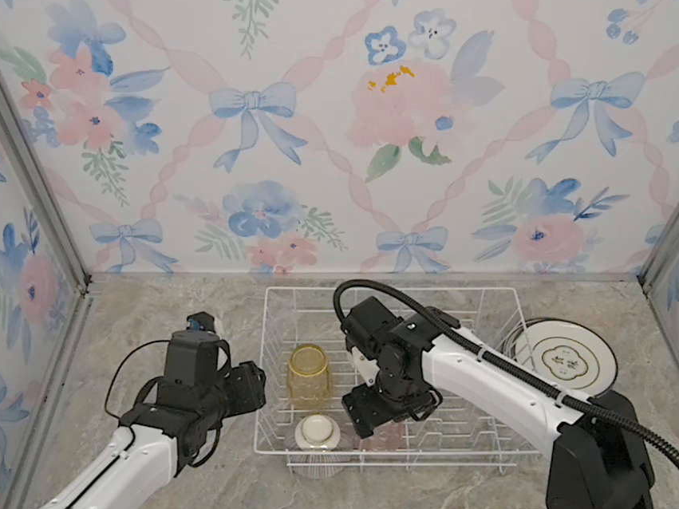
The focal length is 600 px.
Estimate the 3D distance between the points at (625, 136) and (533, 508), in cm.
64.6
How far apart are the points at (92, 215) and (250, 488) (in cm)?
61.6
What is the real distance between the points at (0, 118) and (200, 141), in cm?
31.3
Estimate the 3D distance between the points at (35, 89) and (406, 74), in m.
0.592
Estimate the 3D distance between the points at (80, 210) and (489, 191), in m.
0.775
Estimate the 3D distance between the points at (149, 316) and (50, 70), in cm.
45.0
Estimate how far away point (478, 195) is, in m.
1.112
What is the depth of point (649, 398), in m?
1.052
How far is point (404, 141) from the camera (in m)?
1.035
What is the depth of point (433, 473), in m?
0.957
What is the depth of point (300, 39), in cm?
90.8
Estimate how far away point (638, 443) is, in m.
0.568
